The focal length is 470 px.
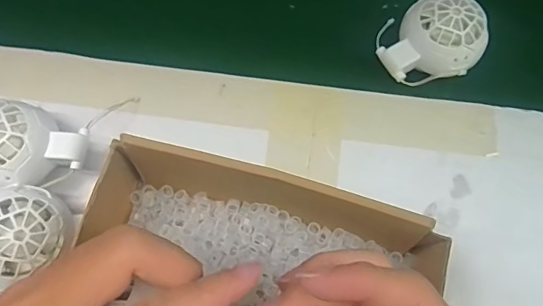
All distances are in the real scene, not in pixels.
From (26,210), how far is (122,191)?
0.06 metres

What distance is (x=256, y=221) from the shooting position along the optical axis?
324 millimetres

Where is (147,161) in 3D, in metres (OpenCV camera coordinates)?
(-0.085, 0.005, 0.331)

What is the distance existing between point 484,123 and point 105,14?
458 millimetres

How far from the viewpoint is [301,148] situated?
357mm

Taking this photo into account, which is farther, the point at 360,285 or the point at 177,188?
the point at 177,188

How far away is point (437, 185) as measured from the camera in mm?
344

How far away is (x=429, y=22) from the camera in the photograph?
0.34 meters

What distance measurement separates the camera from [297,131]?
358 mm

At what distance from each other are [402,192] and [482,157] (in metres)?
0.07

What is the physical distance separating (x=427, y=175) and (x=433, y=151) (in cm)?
1.8

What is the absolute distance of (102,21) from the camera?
1.923 feet

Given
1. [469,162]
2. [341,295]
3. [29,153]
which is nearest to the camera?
[341,295]

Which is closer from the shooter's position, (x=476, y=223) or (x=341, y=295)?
(x=341, y=295)

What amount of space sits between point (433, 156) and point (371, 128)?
1.94 inches

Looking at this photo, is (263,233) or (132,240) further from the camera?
(263,233)

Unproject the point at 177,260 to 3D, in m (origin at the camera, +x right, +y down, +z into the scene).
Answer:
(-0.037, 0.042, 0.193)

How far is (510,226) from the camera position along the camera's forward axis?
13.14 inches

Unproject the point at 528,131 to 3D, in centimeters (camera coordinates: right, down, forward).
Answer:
(19.4, -1.7, 35.2)

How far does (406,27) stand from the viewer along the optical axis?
35.6 centimetres

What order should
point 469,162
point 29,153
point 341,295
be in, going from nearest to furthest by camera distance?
1. point 341,295
2. point 29,153
3. point 469,162

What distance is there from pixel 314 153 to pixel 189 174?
93mm

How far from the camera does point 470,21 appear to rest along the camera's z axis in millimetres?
331
